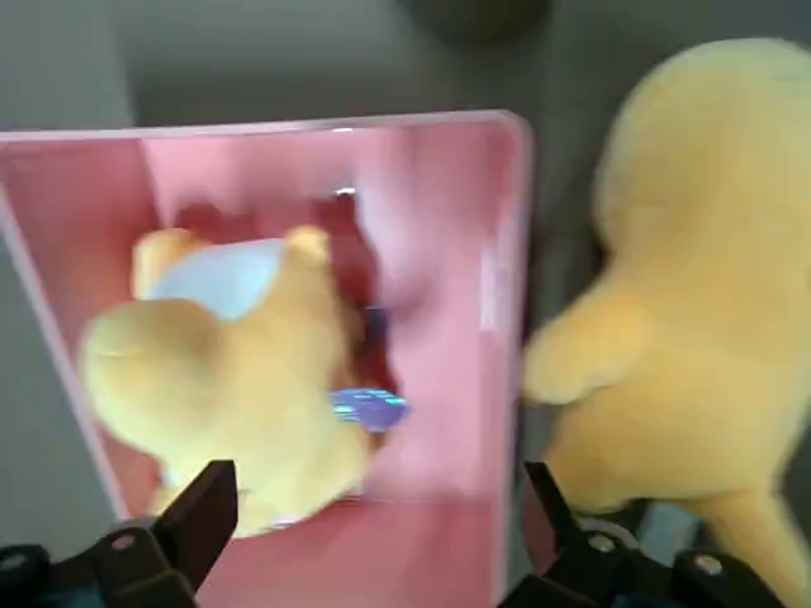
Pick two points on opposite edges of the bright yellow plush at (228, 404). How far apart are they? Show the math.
Physical size ≈ 10.1 cm
Edge pixels: (134, 446), (350, 351)
Apparent size = √((350 - 134)² + (446 - 351)²) = 236 px
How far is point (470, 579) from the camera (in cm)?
35.3
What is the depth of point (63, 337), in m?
0.262
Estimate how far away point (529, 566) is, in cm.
44.1
